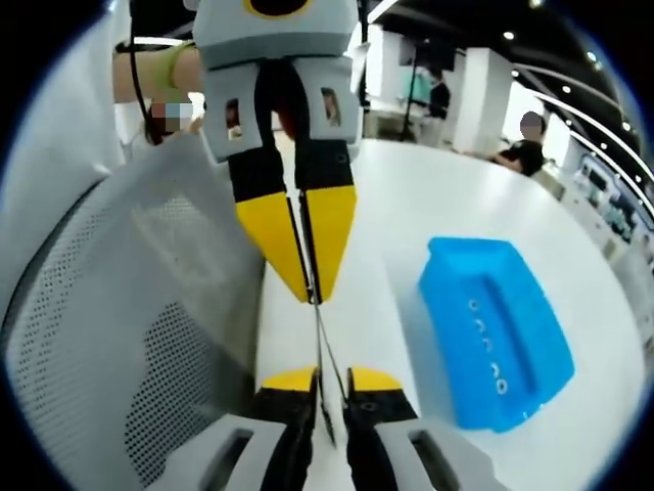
**Estimate depth: the spot at column 496, row 212. No need to be exact. Reply in plain English.**
Looks like 34 cm.

**Can you tell me whether the spot at column 285, row 260 or the spot at column 489, row 140 is closer to the camera? Reply in plain English.**
The spot at column 285, row 260 is nearer the lens.

**Depth reading at the spot at column 451, row 158? No need to be exact. Reply in plain English.**
The depth is 56 cm.

**whats closer to the camera the spot at column 225, row 196 or the spot at column 335, row 250
Reply in plain English.**
The spot at column 335, row 250 is closest.

**What is the depth value of the spot at column 280, row 282? No need to be exact. Reply in plain English.**
Roughly 20 cm.

**How far is the spot at column 489, row 140 located from the spot at column 285, row 260? No need to be exact. Reply in plain English.**
Looks like 423 cm.

